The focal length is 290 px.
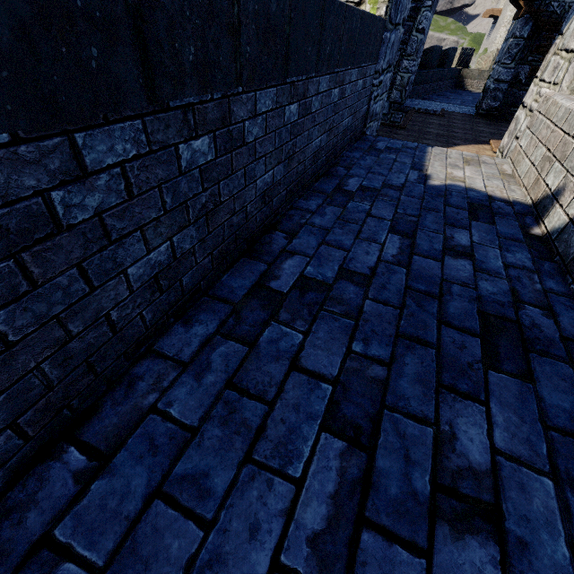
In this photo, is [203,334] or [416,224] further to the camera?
[416,224]

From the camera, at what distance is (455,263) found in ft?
8.48

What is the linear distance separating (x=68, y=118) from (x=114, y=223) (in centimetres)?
41

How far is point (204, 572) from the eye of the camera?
1.01m

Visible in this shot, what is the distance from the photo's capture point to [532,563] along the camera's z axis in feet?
3.58

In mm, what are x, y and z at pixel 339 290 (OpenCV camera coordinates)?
(404, 24, 2209)

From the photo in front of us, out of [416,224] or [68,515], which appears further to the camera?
[416,224]

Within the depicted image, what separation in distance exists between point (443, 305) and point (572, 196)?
202cm

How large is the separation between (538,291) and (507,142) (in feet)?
18.3

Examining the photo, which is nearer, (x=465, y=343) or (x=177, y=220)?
(x=177, y=220)

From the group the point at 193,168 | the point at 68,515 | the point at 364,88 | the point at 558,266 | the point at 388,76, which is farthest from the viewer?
the point at 388,76

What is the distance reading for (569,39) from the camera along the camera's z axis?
4.69 metres

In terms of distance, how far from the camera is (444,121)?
9.67 meters

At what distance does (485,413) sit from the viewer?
5.02 ft

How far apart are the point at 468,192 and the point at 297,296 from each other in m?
3.23

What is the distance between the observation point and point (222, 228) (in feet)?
6.81

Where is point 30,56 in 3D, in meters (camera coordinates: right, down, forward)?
(-0.74, -0.66, 0.82)

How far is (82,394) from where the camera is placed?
1388 millimetres

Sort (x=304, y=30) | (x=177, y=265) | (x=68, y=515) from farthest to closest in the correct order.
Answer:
1. (x=304, y=30)
2. (x=177, y=265)
3. (x=68, y=515)

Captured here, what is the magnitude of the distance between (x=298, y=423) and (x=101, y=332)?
1048 mm

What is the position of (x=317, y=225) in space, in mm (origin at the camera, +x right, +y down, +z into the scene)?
(316, -627, 2928)

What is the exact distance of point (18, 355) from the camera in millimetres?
1057

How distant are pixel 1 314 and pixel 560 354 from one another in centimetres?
290
